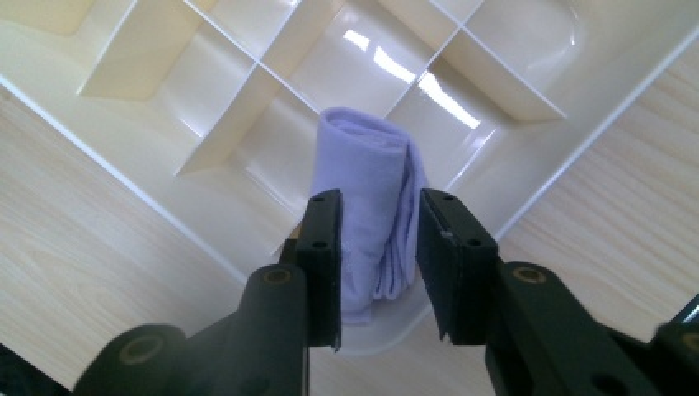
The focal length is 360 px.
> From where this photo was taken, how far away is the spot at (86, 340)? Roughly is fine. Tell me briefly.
24 centimetres or so.
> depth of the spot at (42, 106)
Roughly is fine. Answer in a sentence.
The spot at (42, 106) sits about 13 centimetres away.
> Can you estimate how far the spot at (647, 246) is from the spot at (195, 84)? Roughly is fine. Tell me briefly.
Estimated: 27 centimetres.
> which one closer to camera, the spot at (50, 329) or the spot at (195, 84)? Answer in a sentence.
Pretty sure it's the spot at (195, 84).
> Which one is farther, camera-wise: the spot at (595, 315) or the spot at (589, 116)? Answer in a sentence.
That would be the spot at (595, 315).
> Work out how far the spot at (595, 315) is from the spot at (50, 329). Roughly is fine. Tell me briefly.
About 35 centimetres apart.
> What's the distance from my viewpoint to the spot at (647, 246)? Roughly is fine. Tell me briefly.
Maybe 19 centimetres.
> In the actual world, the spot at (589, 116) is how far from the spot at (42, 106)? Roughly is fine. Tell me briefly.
Estimated: 20 centimetres.
